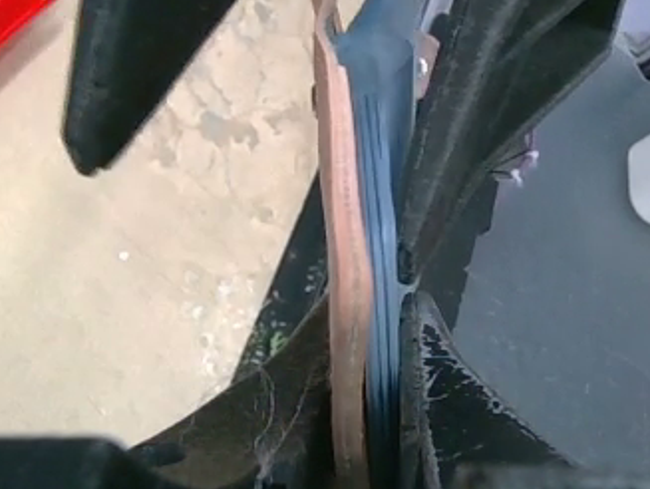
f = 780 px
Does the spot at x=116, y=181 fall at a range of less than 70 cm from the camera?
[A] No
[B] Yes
[B]
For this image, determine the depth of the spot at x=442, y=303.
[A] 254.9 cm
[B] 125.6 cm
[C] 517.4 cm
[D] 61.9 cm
[D]
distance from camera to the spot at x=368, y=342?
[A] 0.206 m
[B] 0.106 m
[B]
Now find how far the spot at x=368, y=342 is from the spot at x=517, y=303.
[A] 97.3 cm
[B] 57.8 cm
[B]
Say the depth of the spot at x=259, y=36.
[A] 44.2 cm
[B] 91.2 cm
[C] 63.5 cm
[C]
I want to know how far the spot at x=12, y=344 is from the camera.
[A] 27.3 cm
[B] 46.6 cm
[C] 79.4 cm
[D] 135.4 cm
[B]
